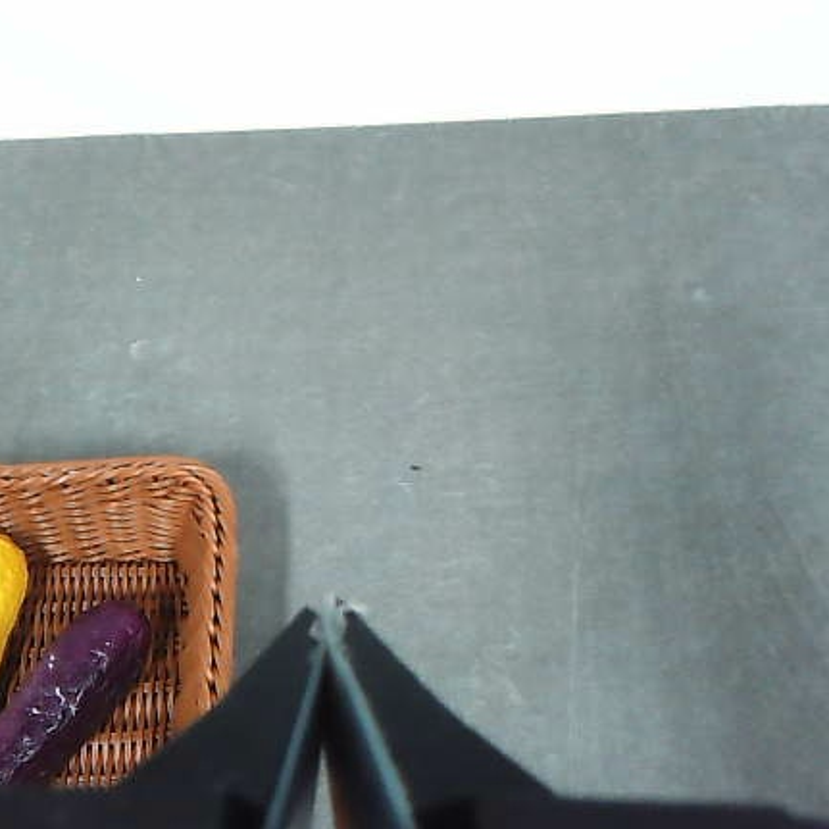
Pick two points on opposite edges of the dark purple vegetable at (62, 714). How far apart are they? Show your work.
Actual size ≈ 3.7 cm
Opposite edges: (26, 681), (87, 737)
Apparent size = sqrt((87 - 26)^2 + (737 - 681)^2) = 83 px
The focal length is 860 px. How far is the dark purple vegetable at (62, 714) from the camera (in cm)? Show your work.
Distance = focal length * actual size / apparent size = 860 * 3.7 / 83 = 38.3 cm
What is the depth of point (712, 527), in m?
0.473
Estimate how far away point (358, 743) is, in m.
0.097
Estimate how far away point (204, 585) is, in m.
0.405
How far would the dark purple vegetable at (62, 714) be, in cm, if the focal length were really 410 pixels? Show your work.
Distance = focal length * actual size / apparent size = 410 * 3.7 / 83 = 18.3 cm
